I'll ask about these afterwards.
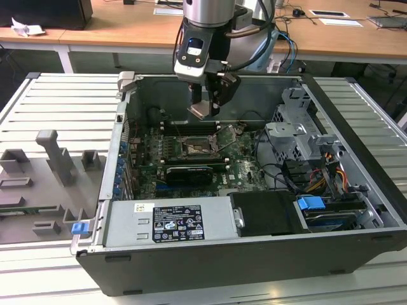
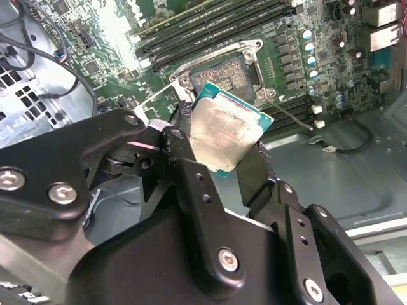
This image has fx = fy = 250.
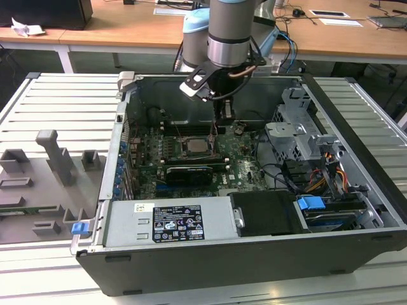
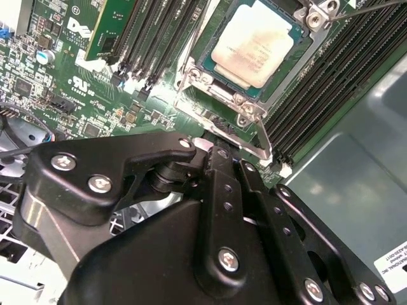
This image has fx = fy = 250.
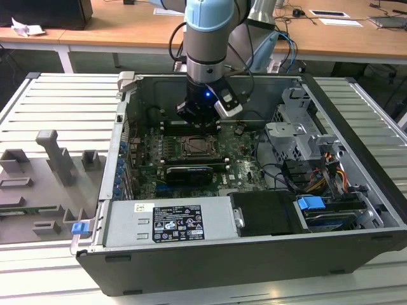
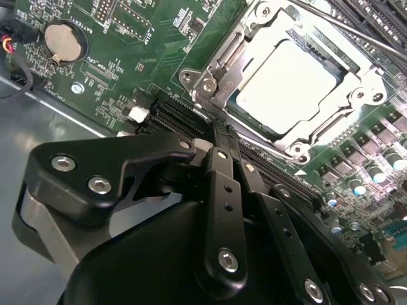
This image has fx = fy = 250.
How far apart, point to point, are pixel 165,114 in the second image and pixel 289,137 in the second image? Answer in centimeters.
Straight line: 15.3 cm.
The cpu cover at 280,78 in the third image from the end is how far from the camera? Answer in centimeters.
About 17.9 cm from the camera.
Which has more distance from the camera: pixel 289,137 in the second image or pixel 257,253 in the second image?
Pixel 289,137 in the second image is further.
